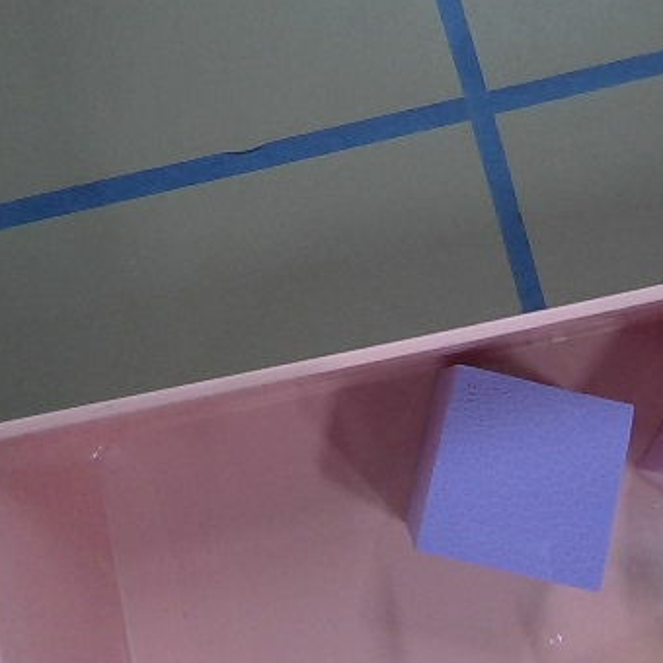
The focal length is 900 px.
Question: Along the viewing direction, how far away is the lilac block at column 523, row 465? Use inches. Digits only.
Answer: 11.7

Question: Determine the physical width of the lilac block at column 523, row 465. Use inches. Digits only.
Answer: 2.5

